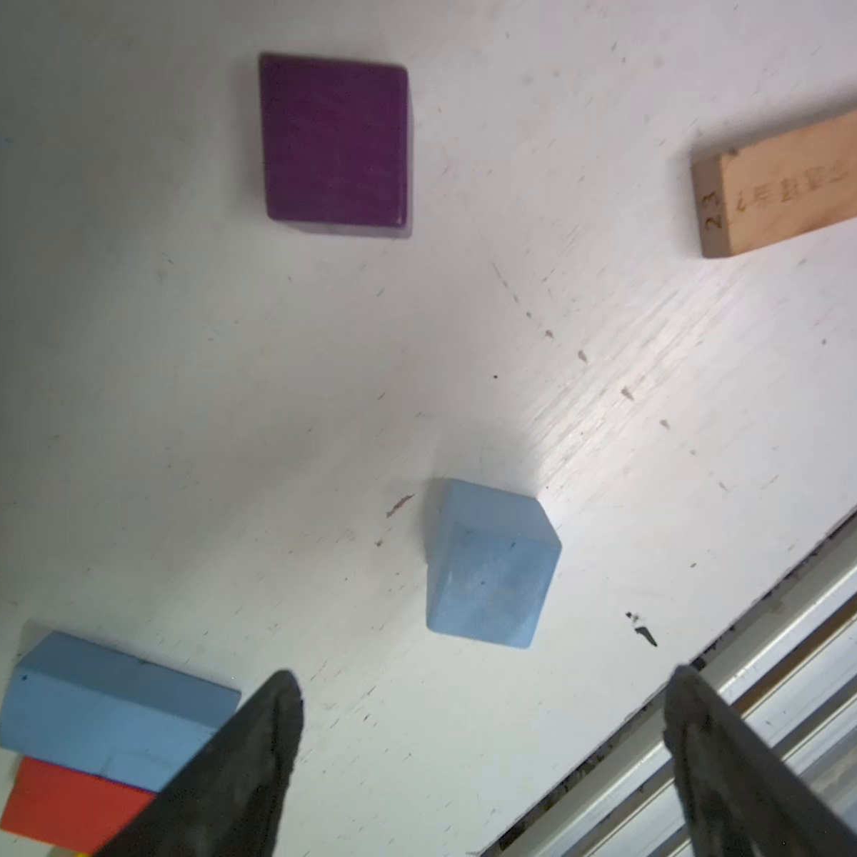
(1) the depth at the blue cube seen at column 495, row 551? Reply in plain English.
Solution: The blue cube seen at column 495, row 551 sits 12.4 centimeters from the camera.
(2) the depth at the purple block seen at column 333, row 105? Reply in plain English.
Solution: The purple block seen at column 333, row 105 sits 9.7 centimeters from the camera.
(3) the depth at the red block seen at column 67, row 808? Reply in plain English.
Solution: The red block seen at column 67, row 808 sits 14.9 centimeters from the camera.
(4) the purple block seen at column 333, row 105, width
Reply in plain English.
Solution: To grasp the purple block seen at column 333, row 105, the gripper must open about 2.9 centimeters.
